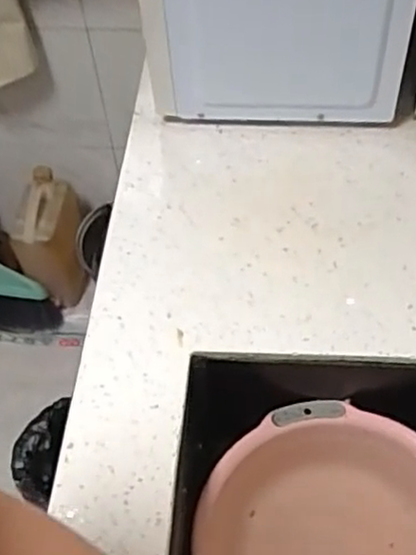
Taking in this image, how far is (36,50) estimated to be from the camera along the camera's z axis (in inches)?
57.39

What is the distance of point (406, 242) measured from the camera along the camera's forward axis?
0.807 m

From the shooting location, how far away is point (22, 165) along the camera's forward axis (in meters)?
1.714

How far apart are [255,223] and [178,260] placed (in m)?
0.106

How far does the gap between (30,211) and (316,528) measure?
3.655 ft

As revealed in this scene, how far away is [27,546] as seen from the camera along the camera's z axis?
305 millimetres

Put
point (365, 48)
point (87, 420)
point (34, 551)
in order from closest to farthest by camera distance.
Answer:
point (34, 551) → point (87, 420) → point (365, 48)

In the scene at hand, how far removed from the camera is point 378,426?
759 millimetres

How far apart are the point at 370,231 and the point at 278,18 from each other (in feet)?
0.902

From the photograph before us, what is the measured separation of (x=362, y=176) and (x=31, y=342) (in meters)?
1.073

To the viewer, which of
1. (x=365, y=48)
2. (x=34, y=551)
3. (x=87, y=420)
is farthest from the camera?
(x=365, y=48)

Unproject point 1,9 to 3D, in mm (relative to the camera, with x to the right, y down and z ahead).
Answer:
(-379, -489, 1325)

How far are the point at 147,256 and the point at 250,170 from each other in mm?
191

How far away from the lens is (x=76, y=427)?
680mm

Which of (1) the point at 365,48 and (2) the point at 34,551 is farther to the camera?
(1) the point at 365,48

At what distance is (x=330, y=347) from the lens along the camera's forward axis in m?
0.726

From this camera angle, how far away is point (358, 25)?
832mm

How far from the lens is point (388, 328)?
2.427 feet

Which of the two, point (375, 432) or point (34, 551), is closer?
point (34, 551)

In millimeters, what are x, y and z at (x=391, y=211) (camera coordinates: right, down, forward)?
(231, -80, 845)

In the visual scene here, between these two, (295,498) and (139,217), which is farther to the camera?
(139,217)

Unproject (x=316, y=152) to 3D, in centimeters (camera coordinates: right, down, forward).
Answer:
(14.6, -16.5, 91.6)

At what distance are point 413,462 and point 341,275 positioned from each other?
0.758 feet
